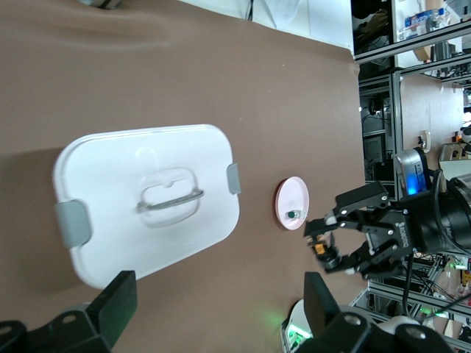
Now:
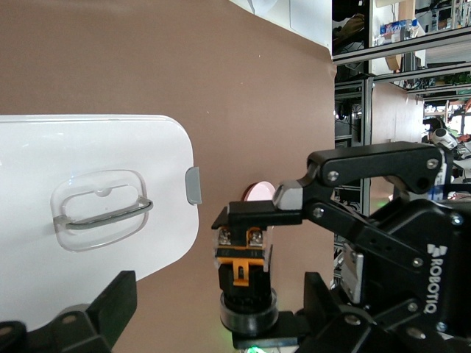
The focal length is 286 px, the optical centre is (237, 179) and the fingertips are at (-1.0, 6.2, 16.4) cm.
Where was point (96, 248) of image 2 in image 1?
[166, 226]
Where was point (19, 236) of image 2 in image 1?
[117, 215]
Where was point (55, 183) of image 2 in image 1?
[137, 178]
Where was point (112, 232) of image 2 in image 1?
[176, 214]
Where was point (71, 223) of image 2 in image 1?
[148, 206]
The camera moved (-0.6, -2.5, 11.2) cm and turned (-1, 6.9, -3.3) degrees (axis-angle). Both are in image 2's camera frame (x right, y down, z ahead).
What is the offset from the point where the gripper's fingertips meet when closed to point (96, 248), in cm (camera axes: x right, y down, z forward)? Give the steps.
Same point in image 1: (166, 226)
Lens distortion: small
Without the rotation = (166, 226) rotated by (1, -6.9, 3.3) degrees = (126, 217)
Disparity in y = 217 − 248 = -31 px
Pixels from centre = 217 − 179 = 38 px
Depth = (focal length × move down − pixels from centre × move ahead) ÷ disparity = (286 × (-2.5) − 38 × 11.2) ÷ (-31) = (-715 − 425.6) ÷ (-31) = -1140.6 ÷ (-31) = 36.8 cm
Right of the camera ≈ -18.3 cm
Down from the camera ≈ 8.9 cm
From the fingertips = (right, down, depth) − fingertips = (-18.3, 8.9, 36.8) − (-1.0, 6.2, 16.4) = (-17.3, 2.7, 20.4) cm
Between the fingers? no
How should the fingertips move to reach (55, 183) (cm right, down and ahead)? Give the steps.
Same point in image 1: (137, 178)
Lens distortion: small
Without the rotation = (137, 178) rotated by (1, -6.9, 3.3) degrees = (97, 166)
Disparity in x = 97 − 55 = 42 px
Pixels from centre = 97 − 237 = -140 px
Depth = (focal length × move right − pixels from centre × move ahead) ÷ disparity = (286 × (-0.6) − (-140) × 11.2) ÷ 42 = (-171.6 − (-1568)) ÷ 42 = 1396.4 ÷ 42 = 33.2 cm
Right of the camera ≈ -21.3 cm
Down from the camera ≈ 0.5 cm
From the fingertips = (right, down, depth) − fingertips = (-21.3, 0.5, 33.2) − (-1.0, 6.2, 16.4) = (-20.3, -5.7, 16.8) cm
Between the fingers? no
